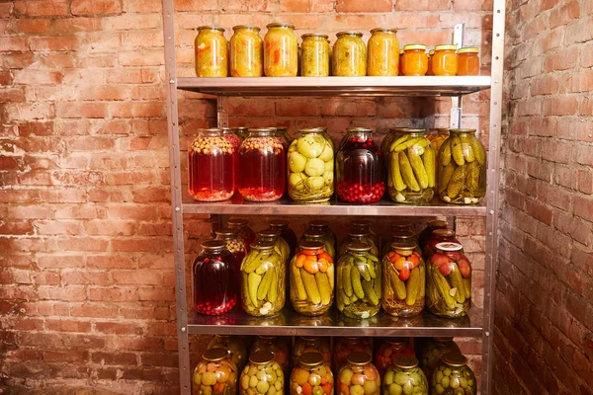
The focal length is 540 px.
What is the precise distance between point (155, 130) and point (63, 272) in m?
0.74

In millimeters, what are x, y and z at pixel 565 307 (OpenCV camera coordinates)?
(863, 353, 1746)

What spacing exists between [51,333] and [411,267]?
164cm

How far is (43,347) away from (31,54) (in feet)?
4.13

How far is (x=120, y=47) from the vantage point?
2180 mm

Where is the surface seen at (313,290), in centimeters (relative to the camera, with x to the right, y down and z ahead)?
(6, 30, 173)

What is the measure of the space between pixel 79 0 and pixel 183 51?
469 millimetres

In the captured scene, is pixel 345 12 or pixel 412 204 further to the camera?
pixel 345 12

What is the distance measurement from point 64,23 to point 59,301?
3.85 feet

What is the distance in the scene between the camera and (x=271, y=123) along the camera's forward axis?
218cm

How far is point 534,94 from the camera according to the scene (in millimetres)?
1951

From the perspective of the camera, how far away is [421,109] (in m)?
2.15

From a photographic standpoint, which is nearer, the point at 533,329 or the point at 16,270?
the point at 533,329

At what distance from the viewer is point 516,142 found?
2117mm

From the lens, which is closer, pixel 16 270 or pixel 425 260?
pixel 425 260

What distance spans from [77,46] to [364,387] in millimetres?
1700

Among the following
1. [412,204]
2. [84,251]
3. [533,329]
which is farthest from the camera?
[84,251]

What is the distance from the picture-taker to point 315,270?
1.72m

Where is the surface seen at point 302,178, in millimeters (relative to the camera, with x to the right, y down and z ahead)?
(20, -60, 1685)

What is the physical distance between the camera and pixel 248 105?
7.15ft

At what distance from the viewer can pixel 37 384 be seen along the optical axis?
2434 millimetres

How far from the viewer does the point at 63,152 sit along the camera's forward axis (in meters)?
2.26

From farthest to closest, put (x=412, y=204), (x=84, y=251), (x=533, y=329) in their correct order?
(x=84, y=251)
(x=533, y=329)
(x=412, y=204)
